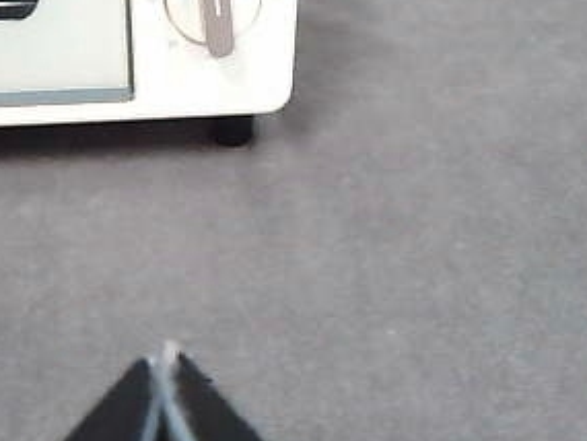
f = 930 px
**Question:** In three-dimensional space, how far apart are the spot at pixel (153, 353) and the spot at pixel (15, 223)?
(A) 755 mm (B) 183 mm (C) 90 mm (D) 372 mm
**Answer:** (C) 90 mm

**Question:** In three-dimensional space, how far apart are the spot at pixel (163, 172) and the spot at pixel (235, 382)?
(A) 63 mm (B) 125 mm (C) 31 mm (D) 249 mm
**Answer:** (B) 125 mm

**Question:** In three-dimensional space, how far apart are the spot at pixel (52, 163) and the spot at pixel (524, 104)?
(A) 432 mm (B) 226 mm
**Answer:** (B) 226 mm

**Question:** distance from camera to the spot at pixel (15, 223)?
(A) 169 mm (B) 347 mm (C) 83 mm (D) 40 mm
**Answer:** (B) 347 mm

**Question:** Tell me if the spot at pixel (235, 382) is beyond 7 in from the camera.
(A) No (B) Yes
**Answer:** (B) Yes

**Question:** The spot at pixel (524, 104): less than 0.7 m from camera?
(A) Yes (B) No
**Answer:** (A) Yes

